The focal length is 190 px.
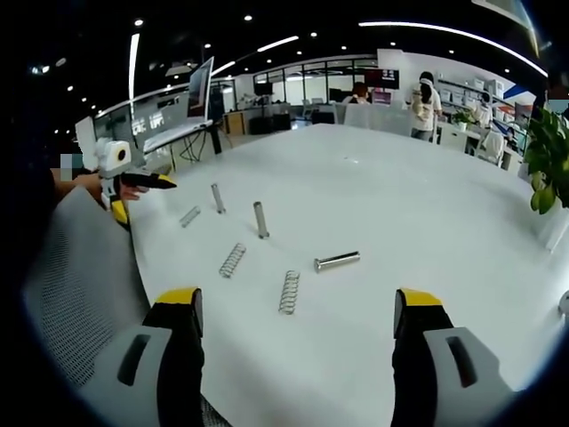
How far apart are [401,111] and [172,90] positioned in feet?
20.173

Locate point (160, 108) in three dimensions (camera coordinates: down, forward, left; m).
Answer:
(-2.887, 3.791, 3.730)

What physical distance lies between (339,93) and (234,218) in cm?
467.0

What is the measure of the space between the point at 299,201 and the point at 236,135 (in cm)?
551.3

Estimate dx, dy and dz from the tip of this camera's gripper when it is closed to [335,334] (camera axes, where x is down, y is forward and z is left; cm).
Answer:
(6.0, 2.7, -3.8)

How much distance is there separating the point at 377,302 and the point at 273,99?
6.112 meters

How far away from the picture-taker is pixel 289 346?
5.81 inches

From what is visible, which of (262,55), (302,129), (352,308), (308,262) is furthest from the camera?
(262,55)

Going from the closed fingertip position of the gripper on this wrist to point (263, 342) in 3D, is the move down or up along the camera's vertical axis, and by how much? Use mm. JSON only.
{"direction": "down", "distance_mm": 68}

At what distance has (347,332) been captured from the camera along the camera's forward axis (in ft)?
0.503

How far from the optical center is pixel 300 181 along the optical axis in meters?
0.441

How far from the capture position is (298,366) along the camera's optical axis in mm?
129

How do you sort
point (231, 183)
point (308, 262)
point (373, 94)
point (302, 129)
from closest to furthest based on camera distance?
point (308, 262)
point (231, 183)
point (302, 129)
point (373, 94)

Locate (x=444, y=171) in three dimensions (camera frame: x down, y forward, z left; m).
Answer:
(-0.132, 0.467, -0.508)

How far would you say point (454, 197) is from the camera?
0.337m

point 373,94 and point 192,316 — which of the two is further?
point 373,94

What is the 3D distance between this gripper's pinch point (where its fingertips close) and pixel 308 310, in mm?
70

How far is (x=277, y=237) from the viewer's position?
28.1 centimetres

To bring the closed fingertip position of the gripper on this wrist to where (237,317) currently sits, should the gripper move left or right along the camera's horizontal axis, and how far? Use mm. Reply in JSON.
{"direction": "left", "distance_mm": 63}

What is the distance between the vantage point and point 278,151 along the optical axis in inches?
26.60

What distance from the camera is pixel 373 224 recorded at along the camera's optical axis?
286 millimetres

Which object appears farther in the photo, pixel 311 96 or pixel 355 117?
pixel 311 96

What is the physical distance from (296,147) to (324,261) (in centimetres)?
57.8

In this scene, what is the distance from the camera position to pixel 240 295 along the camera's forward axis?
201 mm

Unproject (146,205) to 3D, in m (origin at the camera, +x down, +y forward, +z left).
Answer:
(-0.015, 0.426, 0.421)

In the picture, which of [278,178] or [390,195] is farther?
[278,178]

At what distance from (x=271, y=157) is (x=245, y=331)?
1.800ft
